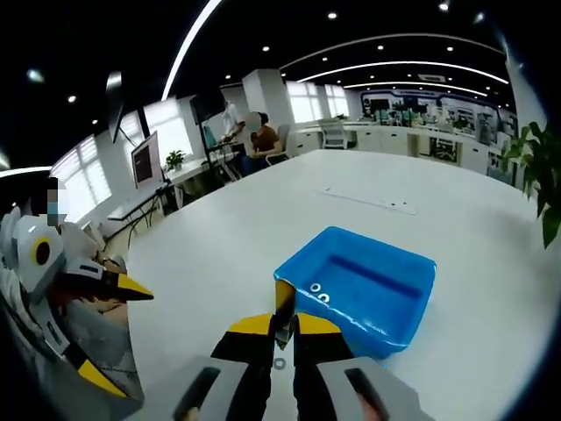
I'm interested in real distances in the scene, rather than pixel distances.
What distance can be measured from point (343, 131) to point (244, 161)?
151.7cm

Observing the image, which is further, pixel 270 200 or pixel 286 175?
pixel 286 175

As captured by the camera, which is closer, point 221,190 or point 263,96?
point 221,190

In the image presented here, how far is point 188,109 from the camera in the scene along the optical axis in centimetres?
346.6

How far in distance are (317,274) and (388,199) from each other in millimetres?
294

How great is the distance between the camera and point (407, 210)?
0.351m

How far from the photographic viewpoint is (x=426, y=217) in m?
0.313

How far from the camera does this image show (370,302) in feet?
0.654

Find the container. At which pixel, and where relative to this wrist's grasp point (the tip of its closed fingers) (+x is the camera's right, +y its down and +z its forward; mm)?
(359, 290), offset (97, 28, 93)

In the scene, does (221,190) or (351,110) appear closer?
(221,190)

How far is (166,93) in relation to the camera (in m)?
2.784

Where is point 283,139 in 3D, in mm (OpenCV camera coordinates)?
(7, -992, 2070)

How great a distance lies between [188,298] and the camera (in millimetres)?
264

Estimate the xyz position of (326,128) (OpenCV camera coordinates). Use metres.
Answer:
(0.684, -1.480, 2.594)

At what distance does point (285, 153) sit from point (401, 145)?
1526 millimetres

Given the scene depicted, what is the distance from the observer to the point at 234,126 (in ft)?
7.474

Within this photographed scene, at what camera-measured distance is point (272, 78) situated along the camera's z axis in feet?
11.130

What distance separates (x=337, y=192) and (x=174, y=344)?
0.503m
